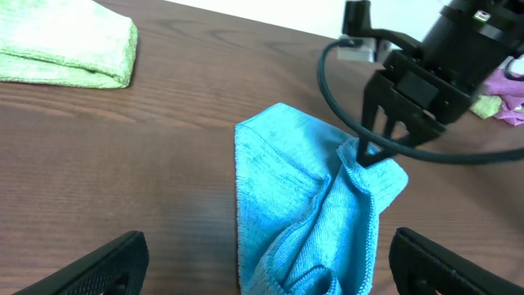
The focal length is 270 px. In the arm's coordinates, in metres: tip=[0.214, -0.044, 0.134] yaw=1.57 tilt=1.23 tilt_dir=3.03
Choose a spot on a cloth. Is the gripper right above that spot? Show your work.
Cloth: pixel (313, 199)
Where the gripper would land: below the picture
Offset right in the picture ≈ 0.096 m
Offset up in the picture ≈ 0.114 m
Picture right, in the arm's axes = (cos(yaw), sin(yaw)) = (cos(1.57), sin(1.57)) = (0.001, 1.000)
Picture up, in the arm's axes = (-sin(yaw), cos(yaw)) = (-1.000, 0.001)
Move = offset right * picture right + offset up * picture up = 0.096 * (0.001, 1.000) + 0.114 * (-1.000, 0.001) = (-0.114, 0.096) m
Goal = tip + move = (0.214, -0.044) + (-0.114, 0.096) = (0.100, 0.052) m
Distance to move = sqrt((-0.114)^2 + 0.096^2) = 0.149 m
Lined up (within 0.02 m)? 0.149 >= 0.02, so no
